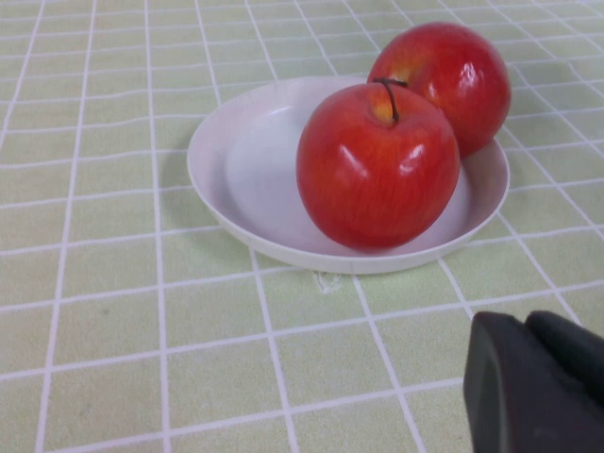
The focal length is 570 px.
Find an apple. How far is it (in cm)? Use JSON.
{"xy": [445, 61], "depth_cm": 30.4}
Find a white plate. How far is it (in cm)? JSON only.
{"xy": [243, 146], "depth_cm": 36.9}
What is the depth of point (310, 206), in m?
0.281
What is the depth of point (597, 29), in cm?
51.5
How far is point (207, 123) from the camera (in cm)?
35.6
